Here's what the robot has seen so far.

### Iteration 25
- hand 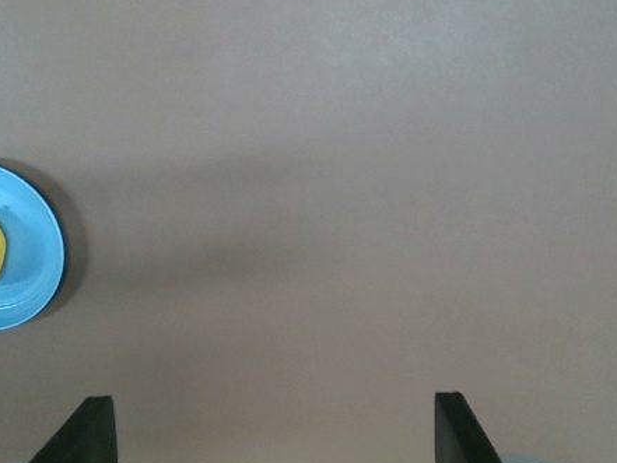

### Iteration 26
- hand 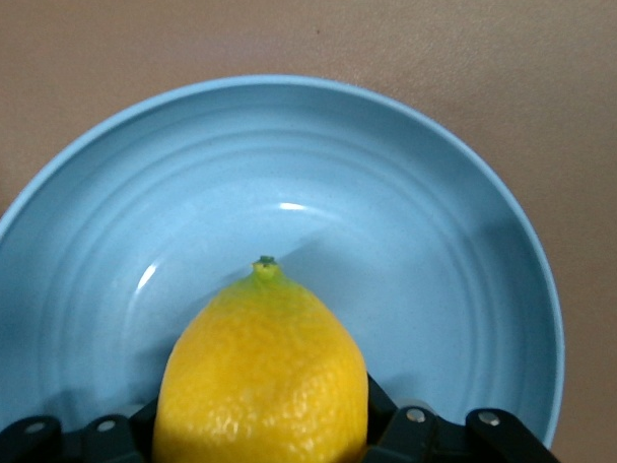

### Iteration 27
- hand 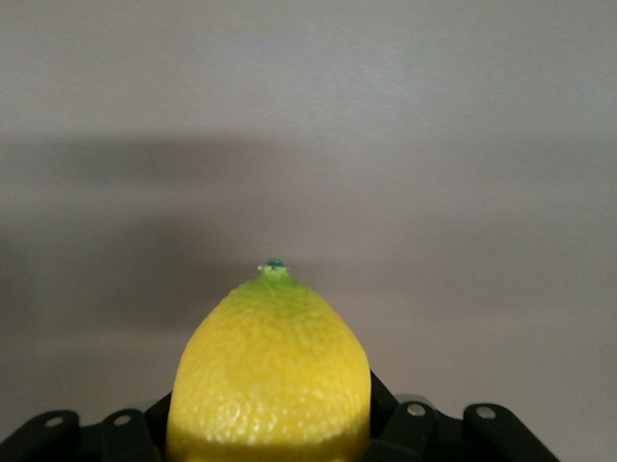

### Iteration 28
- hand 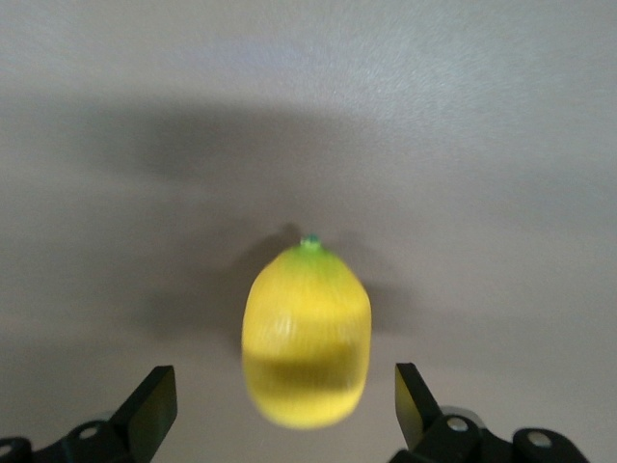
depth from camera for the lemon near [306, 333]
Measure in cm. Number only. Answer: 14.0
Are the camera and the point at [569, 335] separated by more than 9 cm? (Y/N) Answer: Y.
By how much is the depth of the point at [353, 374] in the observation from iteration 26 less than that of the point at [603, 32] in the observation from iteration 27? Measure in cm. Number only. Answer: 14.5
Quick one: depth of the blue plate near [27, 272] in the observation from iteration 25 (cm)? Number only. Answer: 61.6
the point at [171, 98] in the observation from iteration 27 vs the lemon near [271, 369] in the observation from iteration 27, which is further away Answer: point at [171, 98] in the observation from iteration 27
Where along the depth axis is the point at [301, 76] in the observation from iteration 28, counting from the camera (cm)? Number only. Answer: 15.8
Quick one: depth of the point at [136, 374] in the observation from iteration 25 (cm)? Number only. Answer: 66.3
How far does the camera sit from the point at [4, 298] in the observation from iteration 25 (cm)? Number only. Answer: 62.1
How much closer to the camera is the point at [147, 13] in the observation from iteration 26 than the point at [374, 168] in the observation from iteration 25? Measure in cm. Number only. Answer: 46.4
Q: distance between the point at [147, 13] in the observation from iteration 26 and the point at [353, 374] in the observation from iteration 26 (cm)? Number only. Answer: 13.4
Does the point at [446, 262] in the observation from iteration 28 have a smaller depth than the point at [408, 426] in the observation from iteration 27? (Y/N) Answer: N.
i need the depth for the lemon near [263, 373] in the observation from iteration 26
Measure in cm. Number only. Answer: 9.2
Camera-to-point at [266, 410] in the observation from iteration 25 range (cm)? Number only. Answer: 67.4
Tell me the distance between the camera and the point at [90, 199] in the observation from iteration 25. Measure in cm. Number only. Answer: 60.8
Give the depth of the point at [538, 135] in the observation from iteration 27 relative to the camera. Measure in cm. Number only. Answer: 26.7
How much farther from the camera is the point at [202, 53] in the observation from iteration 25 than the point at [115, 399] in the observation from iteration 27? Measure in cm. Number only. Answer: 26.8
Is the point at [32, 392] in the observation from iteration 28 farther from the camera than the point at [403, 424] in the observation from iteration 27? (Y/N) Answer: Y.
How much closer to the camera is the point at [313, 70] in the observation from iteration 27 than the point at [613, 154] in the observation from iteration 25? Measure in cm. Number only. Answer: 35.2
